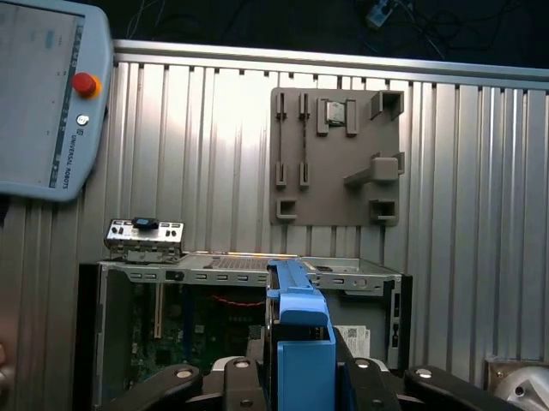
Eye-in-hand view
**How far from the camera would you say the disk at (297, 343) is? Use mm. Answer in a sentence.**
The disk at (297, 343) is at a depth of 116 millimeters.

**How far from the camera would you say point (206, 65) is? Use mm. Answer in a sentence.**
Point (206, 65) is at a depth of 539 millimeters.

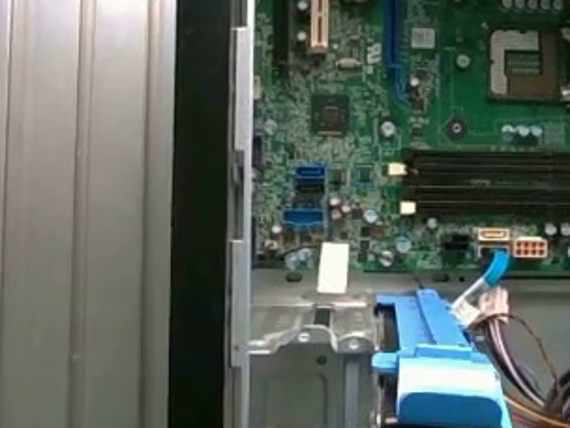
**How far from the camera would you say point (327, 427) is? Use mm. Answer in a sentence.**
Point (327, 427) is at a depth of 427 millimeters.

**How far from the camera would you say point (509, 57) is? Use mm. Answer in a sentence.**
Point (509, 57) is at a depth of 406 millimeters.

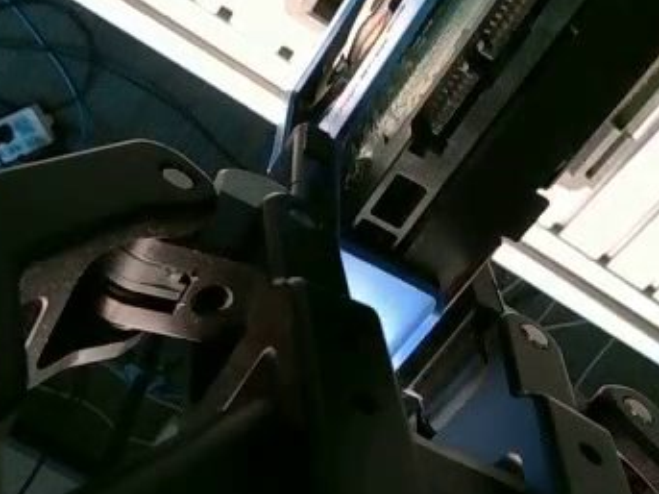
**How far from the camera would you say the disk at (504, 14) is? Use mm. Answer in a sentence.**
The disk at (504, 14) is at a depth of 121 millimeters.

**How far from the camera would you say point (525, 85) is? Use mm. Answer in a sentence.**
Point (525, 85) is at a depth of 122 millimeters.

